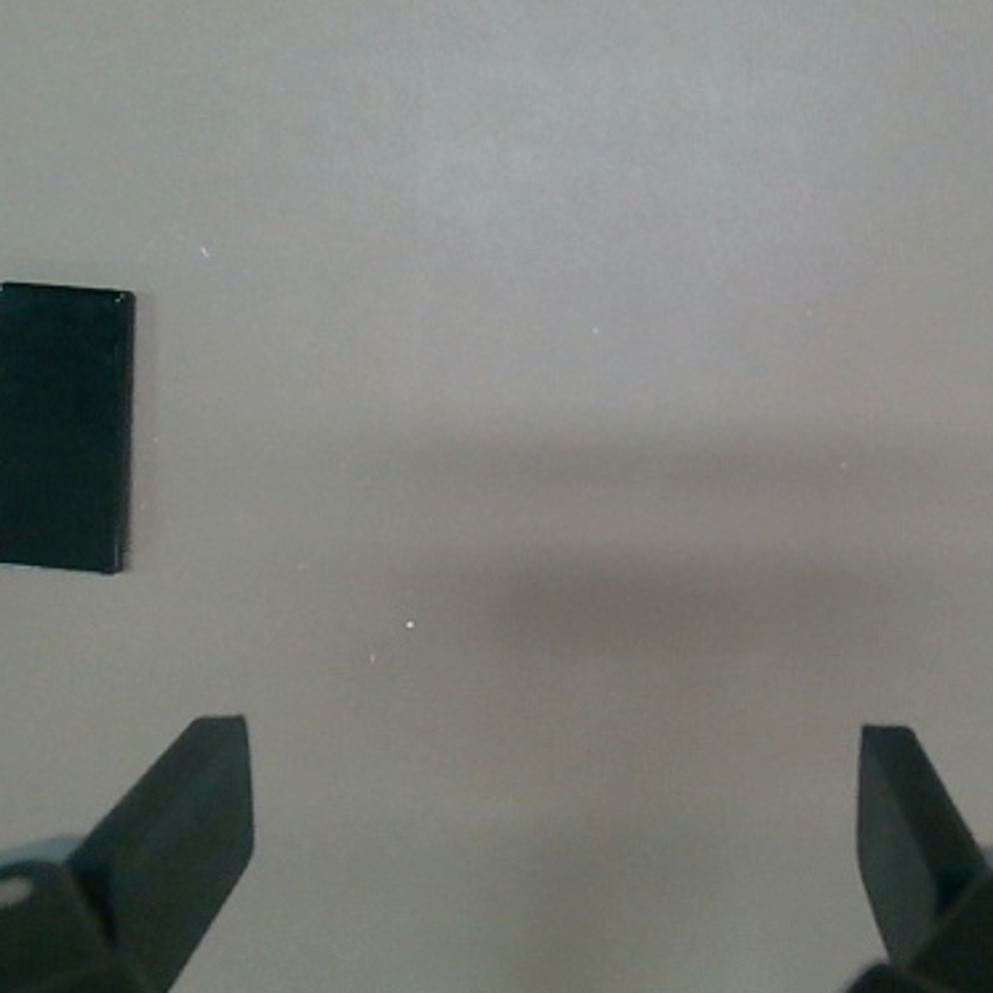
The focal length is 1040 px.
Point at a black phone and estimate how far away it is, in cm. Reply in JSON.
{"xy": [60, 340], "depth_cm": 55.4}
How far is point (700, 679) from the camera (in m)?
0.587
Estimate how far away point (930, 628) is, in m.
0.584
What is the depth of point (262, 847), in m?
0.596
